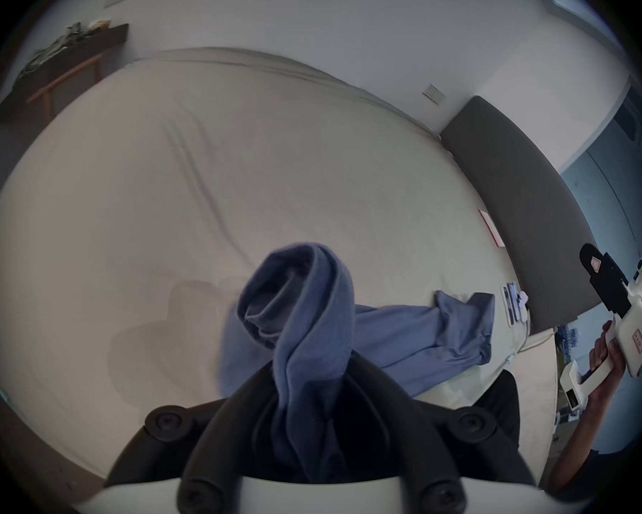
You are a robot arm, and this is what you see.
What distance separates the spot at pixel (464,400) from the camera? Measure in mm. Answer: 272 mm
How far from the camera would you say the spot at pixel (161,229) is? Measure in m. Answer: 0.199 m
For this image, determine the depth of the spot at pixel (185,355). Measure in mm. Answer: 158 mm
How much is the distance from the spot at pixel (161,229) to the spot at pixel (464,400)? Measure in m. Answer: 0.591 m
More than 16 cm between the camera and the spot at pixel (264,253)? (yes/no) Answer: yes
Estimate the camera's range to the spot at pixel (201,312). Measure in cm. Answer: 18.4 cm
